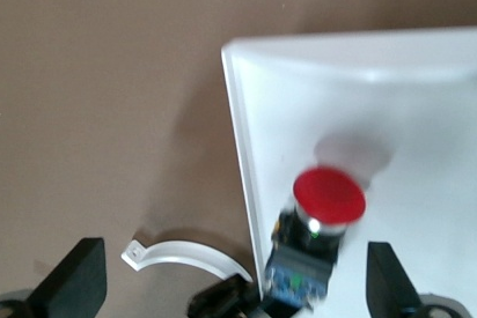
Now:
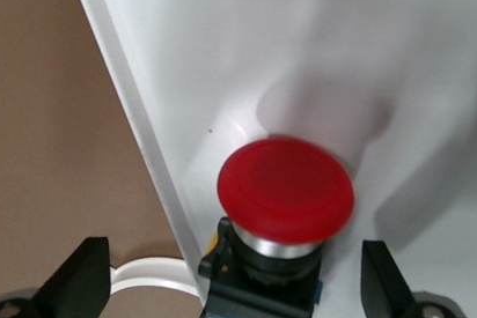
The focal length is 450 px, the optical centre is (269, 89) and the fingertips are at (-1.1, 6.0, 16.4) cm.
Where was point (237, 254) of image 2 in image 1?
[296, 229]
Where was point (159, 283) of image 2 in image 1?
[184, 261]
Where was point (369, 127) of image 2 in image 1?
[377, 166]
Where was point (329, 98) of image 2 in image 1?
[356, 146]
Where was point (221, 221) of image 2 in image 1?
[283, 210]
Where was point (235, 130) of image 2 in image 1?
[298, 159]
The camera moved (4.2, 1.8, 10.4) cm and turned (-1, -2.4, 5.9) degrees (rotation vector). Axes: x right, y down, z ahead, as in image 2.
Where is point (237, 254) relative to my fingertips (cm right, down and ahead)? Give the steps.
Same point in image 1: (296, 229)
Lens distortion: small
With the camera's turn undone = (296, 229) rotated by (1, 2.4, -5.9) degrees = (329, 217)
Parallax in x = 329 - 237 = 92 px
Pixels from centre = 329 - 269 = 60 px
Depth = (focal length · move right - pixels from centre · move ahead) / parallax = (450 · 4.2 - 60 · 10.4) / 92 = (1890 - 624) / 92 = 1266 / 92 = 13.8 cm
Right of the camera = (x - centre x) · depth / focal length = (237 - 269) · 13.8 / 450 = -1.0 cm
Down from the camera = (y - centre y) · depth / focal length = (254 - 89) · 13.8 / 450 = 5.1 cm
From the fingertips = (right, down, depth) - fingertips = (-1.0, 5.1, 13.8) - (-1.1, 6.0, 16.4) = (0.1, -0.9, -2.6) cm
Is that point where the fingertips would close? maybe
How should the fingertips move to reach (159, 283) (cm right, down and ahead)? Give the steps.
Same point in image 1: (184, 261)
Lens distortion: small
With the camera's turn undone = (184, 261) rotated by (1, 2.4, -5.9) degrees = (221, 258)
Parallax in x = 221 - 159 = 62 px
Pixels from centre = 221 - 269 = -48 px
Depth = (focal length · move right - pixels from centre · move ahead) / parallax = (450 · 4.2 - (-48) · 10.4) / 62 = (1890 - (-499.2)) / 62 = 2389.2 / 62 = 38.5 cm
Right of the camera ≈ -9.5 cm
Down from the camera ≈ 16.8 cm
From the fingertips = (right, down, depth) - fingertips = (-9.5, 16.8, 38.5) - (-1.1, 6.0, 16.4) = (-8.4, 10.8, 22.1) cm
Is that point where the fingertips would close? no
